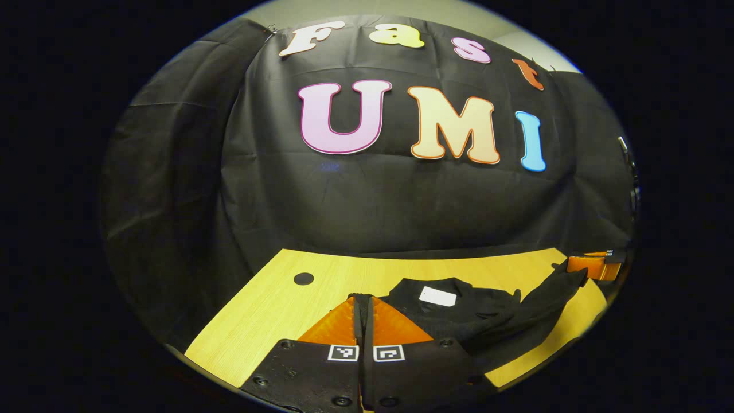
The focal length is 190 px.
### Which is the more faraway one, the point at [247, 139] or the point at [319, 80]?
point at [247, 139]

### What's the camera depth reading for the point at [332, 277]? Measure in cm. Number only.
40.4

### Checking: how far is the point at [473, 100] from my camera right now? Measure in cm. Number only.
44.5

